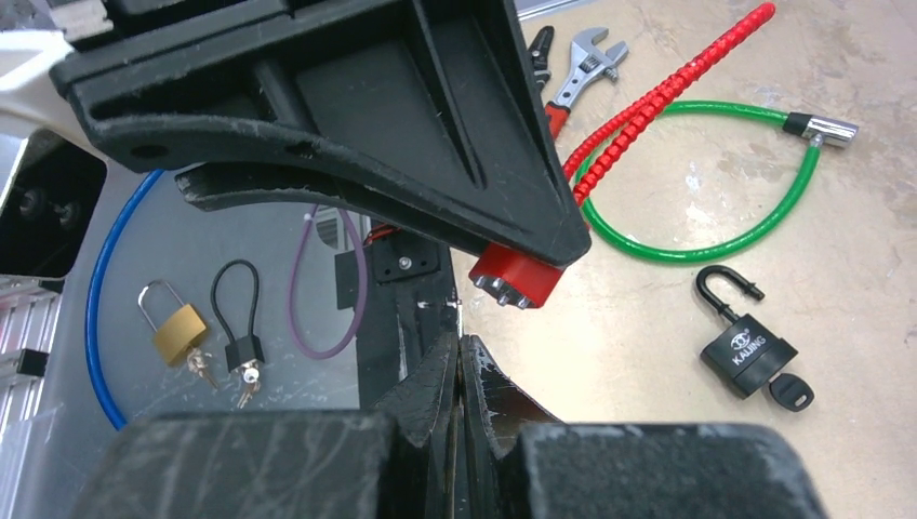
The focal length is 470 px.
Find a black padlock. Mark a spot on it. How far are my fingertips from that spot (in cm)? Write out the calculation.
Where the fingertips would meet: at (461, 349), depth ≈ 14.8 cm
Black padlock: at (749, 354), depth ≈ 37.5 cm
Forward = object depth - fingertip depth = 37.5 - 14.8 = 22.7 cm
Right of the fingertips ≈ 22.9 cm
Down from the fingertips ≈ 4.5 cm
Total distance = √(forward² + right² + down²) = √(22.7² + 22.9² + 4.5²) = 32.6 cm
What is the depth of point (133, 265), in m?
0.583
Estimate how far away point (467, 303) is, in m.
0.474
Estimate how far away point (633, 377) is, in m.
0.413
